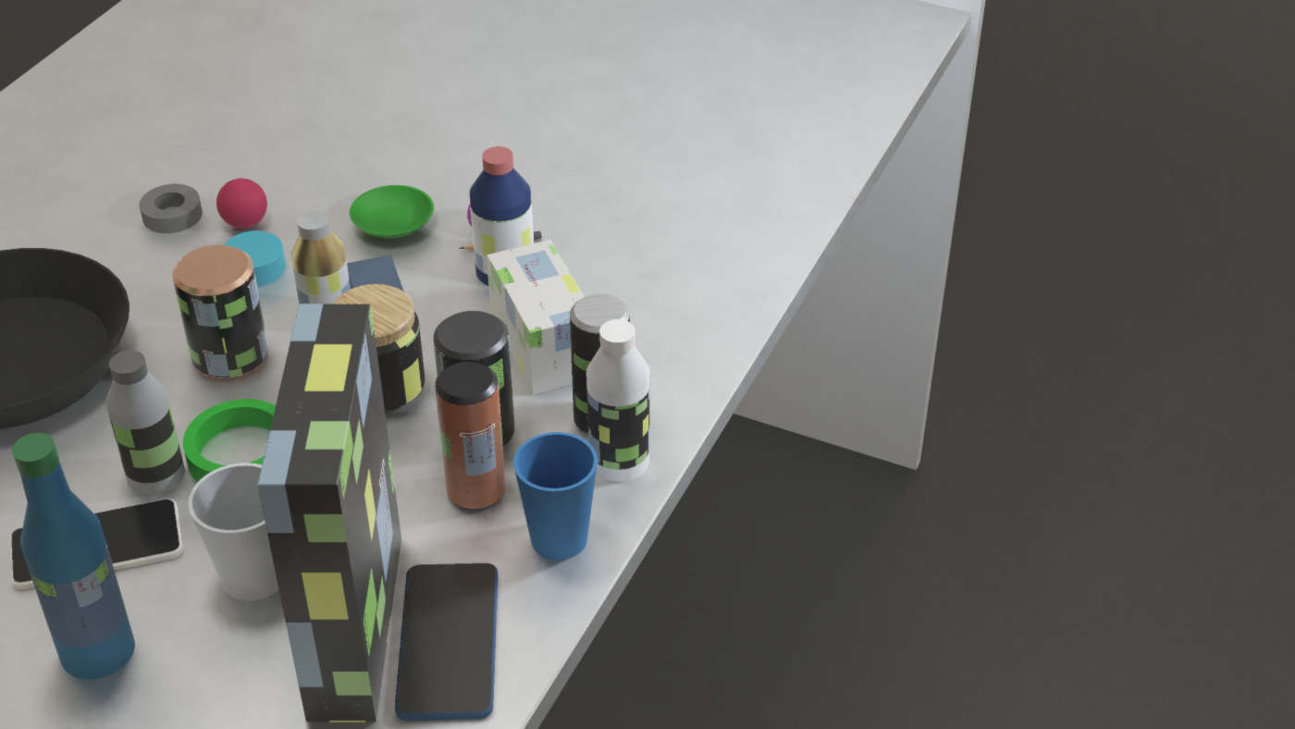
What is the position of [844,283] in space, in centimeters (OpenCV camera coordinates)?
(28.2, -11.6, 257.2)

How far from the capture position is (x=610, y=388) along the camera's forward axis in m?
1.537

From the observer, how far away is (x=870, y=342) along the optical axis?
2.619m

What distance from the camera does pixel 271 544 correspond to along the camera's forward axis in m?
1.273

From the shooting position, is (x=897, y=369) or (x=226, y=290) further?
(x=897, y=369)

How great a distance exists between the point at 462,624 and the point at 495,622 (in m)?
0.027

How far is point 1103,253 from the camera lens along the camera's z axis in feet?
10.297

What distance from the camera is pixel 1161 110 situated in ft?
11.400

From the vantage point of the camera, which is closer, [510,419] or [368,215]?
[510,419]

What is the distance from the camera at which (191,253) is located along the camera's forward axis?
5.503ft

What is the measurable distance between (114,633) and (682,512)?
133.4 cm

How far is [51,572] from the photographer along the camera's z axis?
135.6 centimetres

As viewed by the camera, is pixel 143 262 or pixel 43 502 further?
pixel 143 262

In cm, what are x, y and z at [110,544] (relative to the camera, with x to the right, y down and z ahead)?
(-46.1, 15.4, 154.0)

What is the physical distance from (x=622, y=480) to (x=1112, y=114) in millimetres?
2154

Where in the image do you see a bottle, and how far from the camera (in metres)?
[143, 426], 1.542 metres

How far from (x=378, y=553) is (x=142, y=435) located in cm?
27.0

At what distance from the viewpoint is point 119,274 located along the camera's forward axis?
6.005ft
